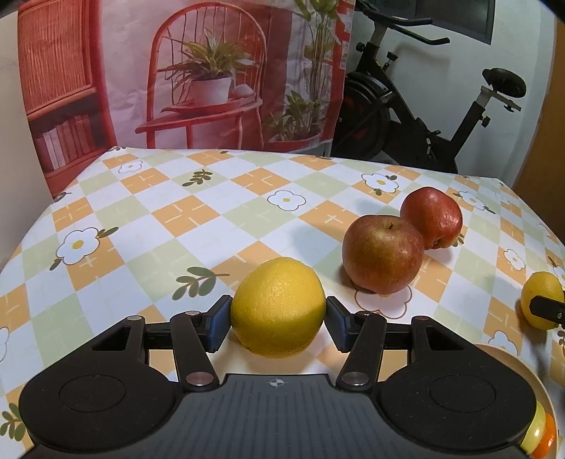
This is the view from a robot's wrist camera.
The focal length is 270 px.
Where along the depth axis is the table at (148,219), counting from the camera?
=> 25.8 cm
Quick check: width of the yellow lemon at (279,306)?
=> 4.9 cm
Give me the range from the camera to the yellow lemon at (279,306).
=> 12.6 cm
